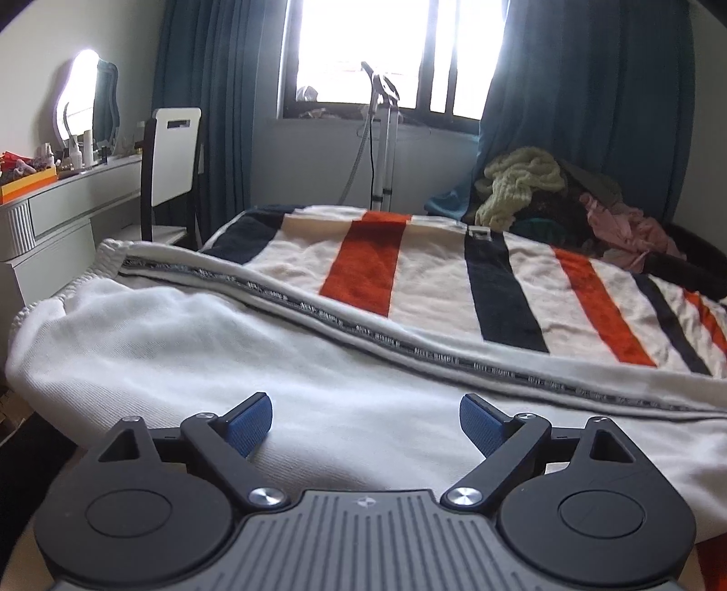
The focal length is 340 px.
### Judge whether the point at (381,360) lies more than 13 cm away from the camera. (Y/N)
Y

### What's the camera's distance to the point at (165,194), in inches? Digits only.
42.7

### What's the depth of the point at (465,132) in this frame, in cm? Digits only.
161.7

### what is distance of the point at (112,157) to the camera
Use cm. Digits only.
111.8

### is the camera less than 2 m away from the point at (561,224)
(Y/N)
Y

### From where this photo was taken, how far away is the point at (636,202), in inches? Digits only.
60.5

